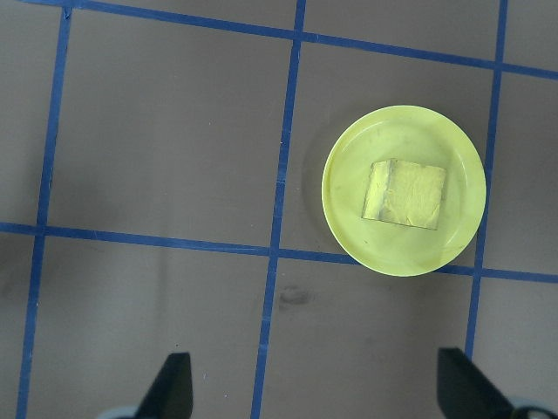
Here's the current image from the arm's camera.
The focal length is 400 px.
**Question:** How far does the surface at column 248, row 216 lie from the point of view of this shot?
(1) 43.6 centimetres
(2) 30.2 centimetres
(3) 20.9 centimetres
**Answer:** 1

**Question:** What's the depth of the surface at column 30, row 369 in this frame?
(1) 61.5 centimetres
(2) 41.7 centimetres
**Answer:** 2

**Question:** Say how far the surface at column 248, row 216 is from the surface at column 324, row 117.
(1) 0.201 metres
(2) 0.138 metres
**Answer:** 2

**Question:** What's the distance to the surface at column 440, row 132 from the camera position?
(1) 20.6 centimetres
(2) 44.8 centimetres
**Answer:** 2

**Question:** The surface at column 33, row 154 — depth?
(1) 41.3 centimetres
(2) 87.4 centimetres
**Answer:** 1

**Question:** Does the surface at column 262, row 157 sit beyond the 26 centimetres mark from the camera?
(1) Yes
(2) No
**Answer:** 1

